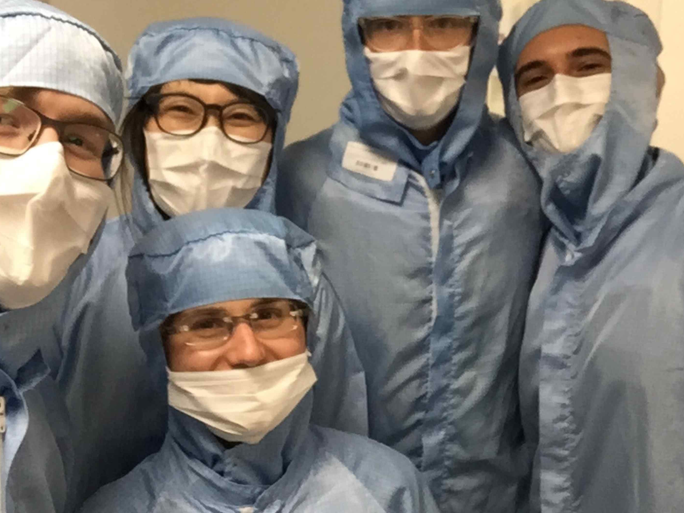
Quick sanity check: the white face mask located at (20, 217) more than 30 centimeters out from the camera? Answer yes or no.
Yes.
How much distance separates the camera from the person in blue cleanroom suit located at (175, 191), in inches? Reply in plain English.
Measured from the camera, the person in blue cleanroom suit located at (175, 191) is 42.3 inches away.
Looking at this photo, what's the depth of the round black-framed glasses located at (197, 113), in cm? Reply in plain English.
Seen from the camera, the round black-framed glasses located at (197, 113) lies at a depth of 108.4 centimeters.
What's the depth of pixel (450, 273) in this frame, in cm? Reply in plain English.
In this image, the depth of pixel (450, 273) is roughly 111.7 centimeters.
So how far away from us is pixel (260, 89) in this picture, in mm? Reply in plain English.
The range from the camera to pixel (260, 89) is 1095 millimeters.
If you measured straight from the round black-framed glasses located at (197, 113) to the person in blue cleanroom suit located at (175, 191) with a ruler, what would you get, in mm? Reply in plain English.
Measured in 3D, the distance from the round black-framed glasses located at (197, 113) to the person in blue cleanroom suit located at (175, 191) is 90 millimeters.
